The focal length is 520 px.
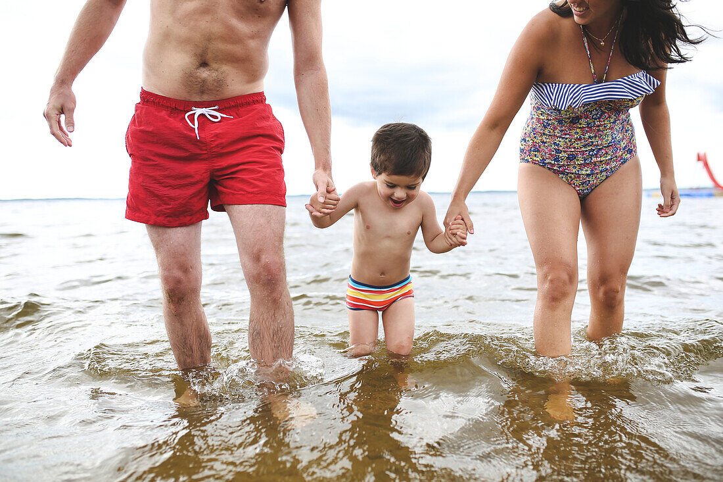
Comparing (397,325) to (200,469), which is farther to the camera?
(397,325)

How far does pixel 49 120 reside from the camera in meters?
2.69

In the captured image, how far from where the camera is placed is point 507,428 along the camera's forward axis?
2.27 meters

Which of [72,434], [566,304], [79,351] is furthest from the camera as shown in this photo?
[79,351]

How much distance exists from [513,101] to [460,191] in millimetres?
566

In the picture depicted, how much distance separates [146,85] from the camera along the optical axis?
270 cm

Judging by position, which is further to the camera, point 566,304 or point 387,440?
point 566,304

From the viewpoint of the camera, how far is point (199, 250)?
2.83 meters

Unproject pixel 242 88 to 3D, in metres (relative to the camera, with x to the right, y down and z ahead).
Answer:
(-0.61, -0.78, 2.67)

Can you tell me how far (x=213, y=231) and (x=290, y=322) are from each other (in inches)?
526

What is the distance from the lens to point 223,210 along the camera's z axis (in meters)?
2.87

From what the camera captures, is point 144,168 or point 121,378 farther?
point 121,378

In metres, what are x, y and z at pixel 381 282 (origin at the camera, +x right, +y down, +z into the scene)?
(0.14, 0.30, 3.74)

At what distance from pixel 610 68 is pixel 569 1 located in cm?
48

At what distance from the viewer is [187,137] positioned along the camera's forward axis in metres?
2.59

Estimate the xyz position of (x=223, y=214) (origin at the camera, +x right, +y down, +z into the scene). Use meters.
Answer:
(-7.59, -1.44, 28.50)

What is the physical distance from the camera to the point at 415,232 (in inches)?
150

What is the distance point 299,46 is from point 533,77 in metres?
1.28

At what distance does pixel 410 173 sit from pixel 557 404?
1585 mm

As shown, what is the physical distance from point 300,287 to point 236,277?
3.86 feet

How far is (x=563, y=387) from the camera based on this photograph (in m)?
2.69

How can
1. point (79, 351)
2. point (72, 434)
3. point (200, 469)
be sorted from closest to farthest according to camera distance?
point (200, 469) < point (72, 434) < point (79, 351)

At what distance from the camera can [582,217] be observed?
10.6ft
